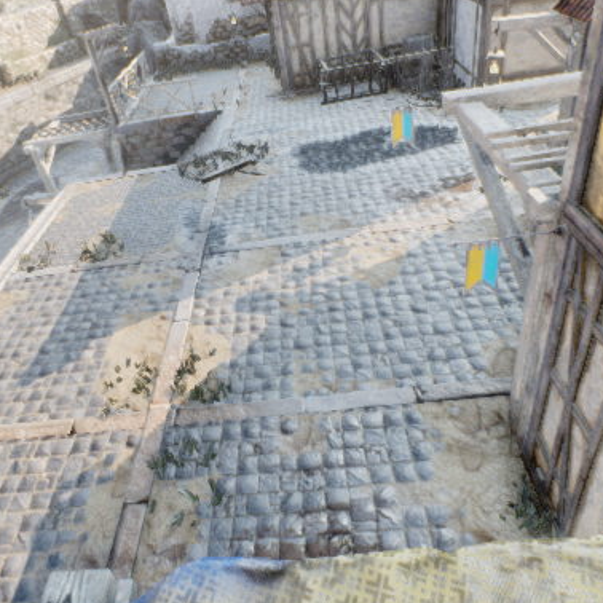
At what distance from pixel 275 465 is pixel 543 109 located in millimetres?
11902

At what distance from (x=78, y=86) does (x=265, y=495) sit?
1117 inches

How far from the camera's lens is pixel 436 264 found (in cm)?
868

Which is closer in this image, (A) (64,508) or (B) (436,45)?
(A) (64,508)

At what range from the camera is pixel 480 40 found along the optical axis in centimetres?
1315

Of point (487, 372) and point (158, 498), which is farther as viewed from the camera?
point (487, 372)

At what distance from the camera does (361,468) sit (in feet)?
19.1

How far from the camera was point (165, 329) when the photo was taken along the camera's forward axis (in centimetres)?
819

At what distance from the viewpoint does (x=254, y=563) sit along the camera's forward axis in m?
2.00

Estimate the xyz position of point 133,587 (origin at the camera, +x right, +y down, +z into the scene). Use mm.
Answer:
(-693, 1165, 2070)

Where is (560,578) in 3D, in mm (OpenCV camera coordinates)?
(890, 956, 1862)

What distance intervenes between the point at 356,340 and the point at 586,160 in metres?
4.34

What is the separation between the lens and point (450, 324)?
295 inches

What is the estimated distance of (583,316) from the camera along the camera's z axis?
3.97 metres

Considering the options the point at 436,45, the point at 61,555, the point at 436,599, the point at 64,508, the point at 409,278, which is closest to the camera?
the point at 436,599

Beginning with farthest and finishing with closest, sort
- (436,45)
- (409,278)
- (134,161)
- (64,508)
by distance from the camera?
(134,161) > (436,45) > (409,278) > (64,508)

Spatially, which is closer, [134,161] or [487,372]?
[487,372]

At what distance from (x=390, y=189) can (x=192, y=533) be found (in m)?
8.01

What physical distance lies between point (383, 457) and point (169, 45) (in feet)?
77.3

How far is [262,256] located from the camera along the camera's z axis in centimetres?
956

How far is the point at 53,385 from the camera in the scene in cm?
747

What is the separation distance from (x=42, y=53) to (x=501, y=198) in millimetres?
30474

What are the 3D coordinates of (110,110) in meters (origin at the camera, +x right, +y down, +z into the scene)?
(-6.65, -6.62, 17.10)
